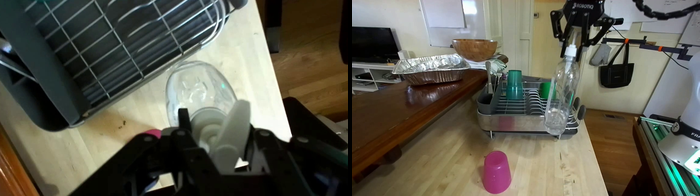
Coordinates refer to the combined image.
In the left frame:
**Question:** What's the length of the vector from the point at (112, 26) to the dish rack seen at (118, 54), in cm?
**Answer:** 5.2 cm.

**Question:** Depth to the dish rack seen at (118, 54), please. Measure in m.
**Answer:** 0.436 m.

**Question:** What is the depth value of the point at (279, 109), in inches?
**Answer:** 19.0 in.

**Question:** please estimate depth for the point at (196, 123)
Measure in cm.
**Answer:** 16.7 cm.

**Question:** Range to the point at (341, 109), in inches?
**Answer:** 54.2 in.

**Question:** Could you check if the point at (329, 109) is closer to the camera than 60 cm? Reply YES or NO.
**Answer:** NO.

